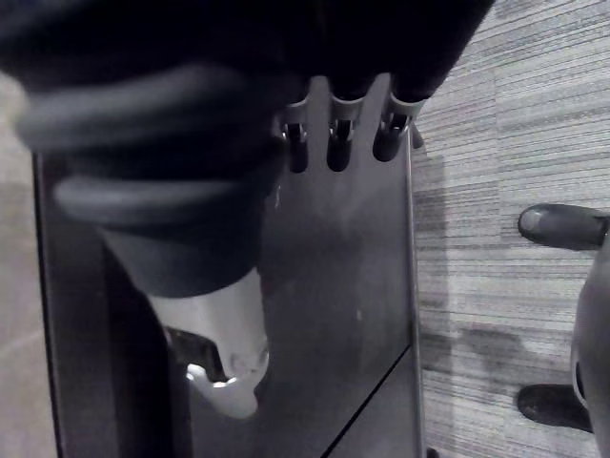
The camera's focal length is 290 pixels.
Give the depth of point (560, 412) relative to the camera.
It's about 18.3 in away.
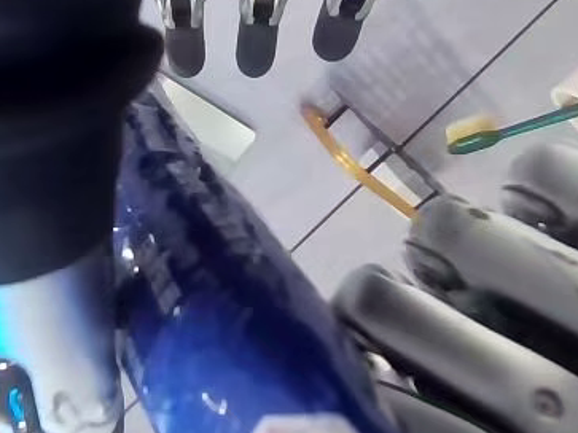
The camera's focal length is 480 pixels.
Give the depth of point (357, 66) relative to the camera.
It's about 23.9 in away.
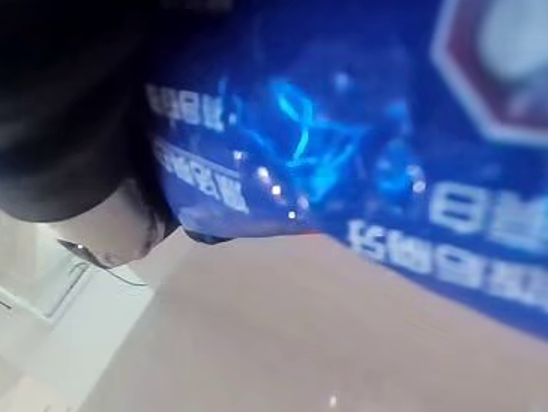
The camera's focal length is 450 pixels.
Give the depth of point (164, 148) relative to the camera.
It's about 3.0 in away.
